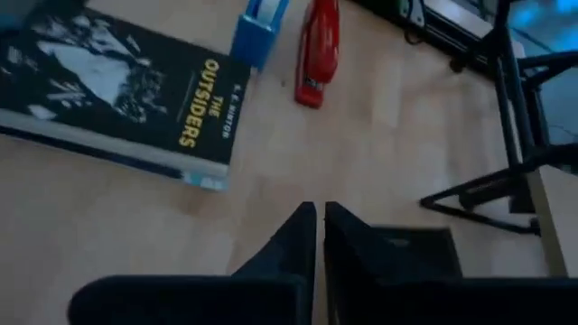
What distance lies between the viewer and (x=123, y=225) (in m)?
0.264

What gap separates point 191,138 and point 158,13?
192 mm

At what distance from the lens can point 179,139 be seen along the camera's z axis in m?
0.281

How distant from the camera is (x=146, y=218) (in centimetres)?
27.3

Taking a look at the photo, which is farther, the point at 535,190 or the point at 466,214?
the point at 466,214

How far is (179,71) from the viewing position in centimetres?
31.6

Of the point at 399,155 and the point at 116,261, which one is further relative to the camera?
the point at 399,155

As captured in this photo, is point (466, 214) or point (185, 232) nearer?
point (185, 232)

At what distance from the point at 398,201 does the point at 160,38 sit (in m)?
0.354

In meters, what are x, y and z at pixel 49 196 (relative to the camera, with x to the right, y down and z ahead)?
(-0.210, 0.028, 0.252)

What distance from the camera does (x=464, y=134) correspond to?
1.628 ft

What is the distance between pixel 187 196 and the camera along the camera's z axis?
294 mm

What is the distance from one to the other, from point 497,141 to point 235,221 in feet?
1.611

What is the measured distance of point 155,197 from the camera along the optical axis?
0.927 ft

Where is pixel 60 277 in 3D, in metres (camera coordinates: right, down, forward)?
(-0.186, 0.092, 0.234)

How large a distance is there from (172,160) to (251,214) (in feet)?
0.320

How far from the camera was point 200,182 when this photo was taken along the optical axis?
29.2 cm
